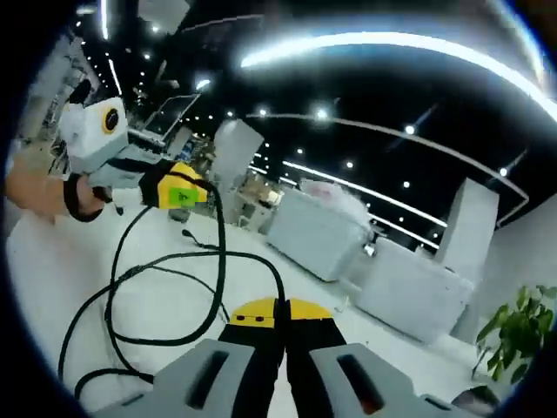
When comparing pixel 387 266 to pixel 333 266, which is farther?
pixel 333 266

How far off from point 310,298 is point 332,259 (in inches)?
9.49

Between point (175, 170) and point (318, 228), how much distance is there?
0.62m

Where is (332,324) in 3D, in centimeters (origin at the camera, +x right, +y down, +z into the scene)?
(2.1, 5.4, 7.3)

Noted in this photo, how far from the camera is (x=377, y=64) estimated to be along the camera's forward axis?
1.55 m

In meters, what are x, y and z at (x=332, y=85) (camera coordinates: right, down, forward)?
(0.716, -1.966, 2.390)

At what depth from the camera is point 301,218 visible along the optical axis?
777 millimetres

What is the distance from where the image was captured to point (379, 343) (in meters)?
0.32

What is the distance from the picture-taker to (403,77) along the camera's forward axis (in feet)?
4.89

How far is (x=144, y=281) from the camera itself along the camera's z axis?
7.23 inches

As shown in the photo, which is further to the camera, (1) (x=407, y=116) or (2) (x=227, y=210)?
(2) (x=227, y=210)

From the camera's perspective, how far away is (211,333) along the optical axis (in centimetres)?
17.9

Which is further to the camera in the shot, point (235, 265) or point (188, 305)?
point (235, 265)

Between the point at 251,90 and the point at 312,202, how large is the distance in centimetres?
386.3

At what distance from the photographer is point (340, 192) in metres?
0.70

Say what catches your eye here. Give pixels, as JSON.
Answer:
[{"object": "black data cable", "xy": [148, 270]}, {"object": "white worktop", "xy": [52, 270]}]

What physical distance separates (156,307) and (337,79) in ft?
10.07

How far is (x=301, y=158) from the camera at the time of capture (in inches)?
206.53
